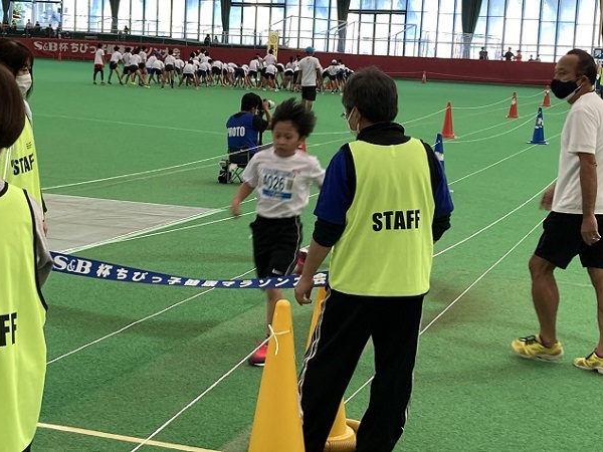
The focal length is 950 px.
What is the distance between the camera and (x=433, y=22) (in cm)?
6332

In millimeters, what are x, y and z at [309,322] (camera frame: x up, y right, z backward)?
(-737, 57, -7188)

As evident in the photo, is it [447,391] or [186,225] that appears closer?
[447,391]

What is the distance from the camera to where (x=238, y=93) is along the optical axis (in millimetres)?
36983

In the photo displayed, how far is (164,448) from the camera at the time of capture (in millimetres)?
4725

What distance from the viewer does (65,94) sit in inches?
1204

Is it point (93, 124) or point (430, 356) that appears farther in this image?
point (93, 124)

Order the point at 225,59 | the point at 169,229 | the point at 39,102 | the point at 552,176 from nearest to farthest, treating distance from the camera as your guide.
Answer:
the point at 169,229 → the point at 552,176 → the point at 39,102 → the point at 225,59

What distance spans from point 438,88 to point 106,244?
36101mm

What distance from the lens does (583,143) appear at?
230 inches

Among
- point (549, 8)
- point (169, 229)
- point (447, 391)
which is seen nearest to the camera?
point (447, 391)

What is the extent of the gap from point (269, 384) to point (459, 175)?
1255cm

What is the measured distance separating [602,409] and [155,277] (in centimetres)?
279

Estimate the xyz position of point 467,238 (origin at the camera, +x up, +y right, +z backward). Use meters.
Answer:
(-0.14, 1.89, -10.75)

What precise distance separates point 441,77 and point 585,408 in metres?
47.6

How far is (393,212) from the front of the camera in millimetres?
4034

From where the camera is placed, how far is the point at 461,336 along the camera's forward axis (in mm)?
6958

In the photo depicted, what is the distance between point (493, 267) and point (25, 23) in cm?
6270

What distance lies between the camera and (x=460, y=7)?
63.0m

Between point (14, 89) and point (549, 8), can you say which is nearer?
point (14, 89)

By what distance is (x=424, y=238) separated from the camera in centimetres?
416

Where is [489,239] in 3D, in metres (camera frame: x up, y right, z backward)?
(-0.15, 2.14, -10.75)

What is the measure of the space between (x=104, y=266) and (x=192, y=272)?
2817 mm
